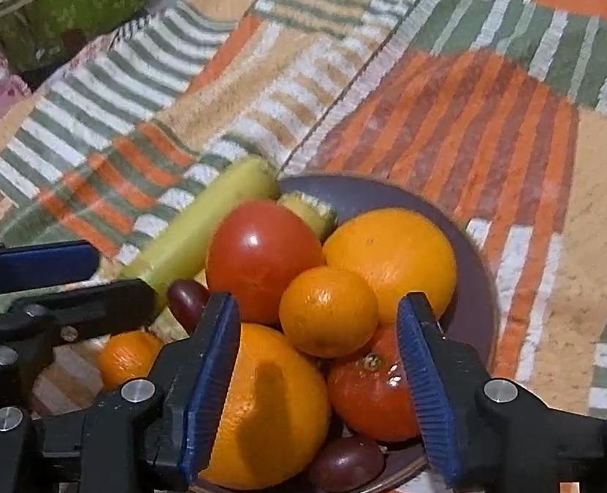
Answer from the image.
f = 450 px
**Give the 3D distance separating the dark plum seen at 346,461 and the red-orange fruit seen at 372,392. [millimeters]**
29 mm

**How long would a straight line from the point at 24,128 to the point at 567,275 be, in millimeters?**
466 mm

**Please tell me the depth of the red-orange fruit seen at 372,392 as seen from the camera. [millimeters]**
153 mm

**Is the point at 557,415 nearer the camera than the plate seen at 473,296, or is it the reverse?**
The point at 557,415

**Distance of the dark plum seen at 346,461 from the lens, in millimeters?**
153 mm

